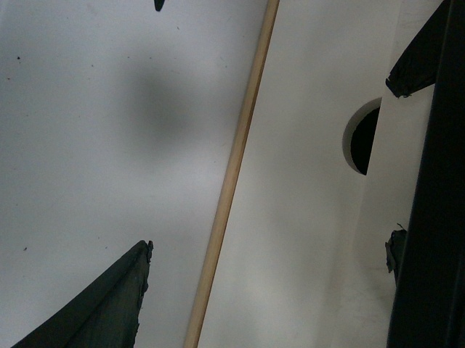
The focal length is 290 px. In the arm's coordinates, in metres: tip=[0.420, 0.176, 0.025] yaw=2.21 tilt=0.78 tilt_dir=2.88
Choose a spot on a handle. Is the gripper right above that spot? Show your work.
Handle: at (436, 182)
Going straight down, the gripper lands at: (136, 198)
Gap right in the image ≈ 0.003 m
Gap up in the image ≈ 0.025 m
Image right, in the arm's axes = (cos(yaw), sin(yaw)) = (cos(2.21), sin(2.21)) = (-0.597, 0.803)
Image up, in the arm's axes = (-sin(yaw), cos(yaw)) = (-0.803, -0.597)
Move = gap right · image right + gap up · image up = 0.003 · (-0.597, 0.803) + 0.025 · (-0.803, -0.597) = (-0.022, -0.013) m
Target = tip + move = (0.420, 0.176) + (-0.022, -0.013) = (0.398, 0.163) m
Length of the move = √((-0.022)² + (-0.013)²) = 0.026 m
Lined up (within 0.02 m)? 0.026 ≥ 0.02, so no
